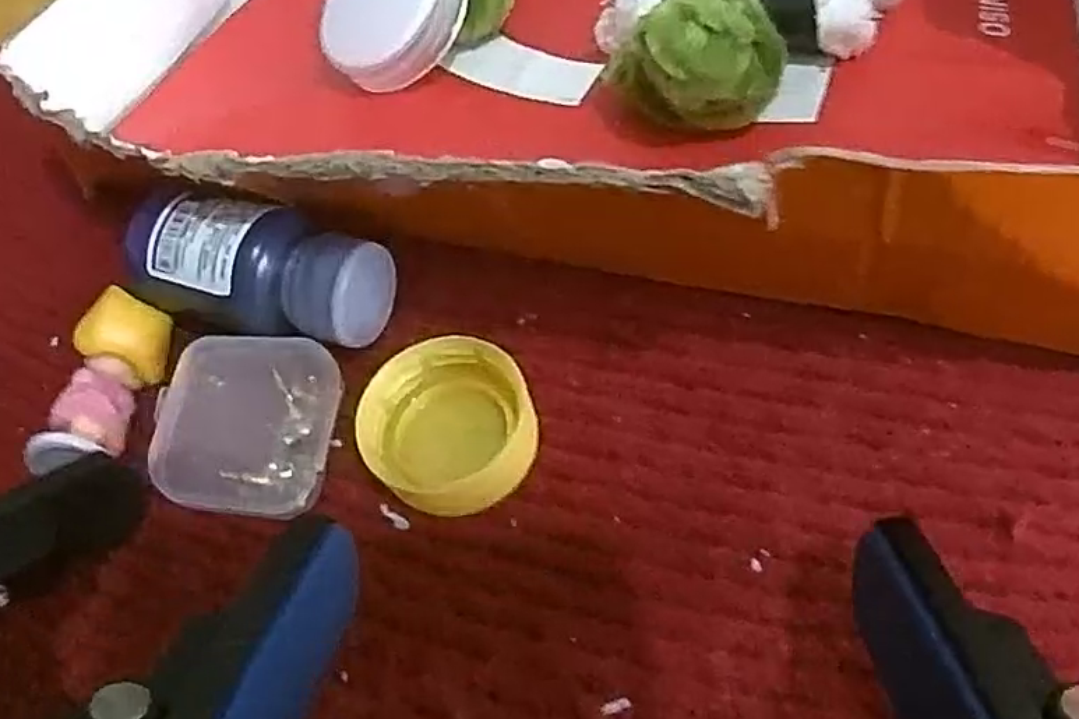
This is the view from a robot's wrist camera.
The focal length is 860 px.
> To have a horizontal scan of the image reach the green ball only after the yellow cap near (447, 429), should it begin at the right or left edge? Answer in JSON.
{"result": "left"}
> To get the blue bottle near (251, 264) centred in the shot as soon as possible, should the camera turn left or right? Answer in JSON.
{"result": "left"}
> If you crop this photo a little at a time from the bottom edge, which of the yellow cap near (447, 429) or the blue bottle near (251, 264) gets cut off first? Answer in JSON.
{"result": "the yellow cap"}
> After rotating the image 360 degrees, does the blue bottle near (251, 264) appear to the left of the green ball? Answer in JSON.
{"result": "yes"}
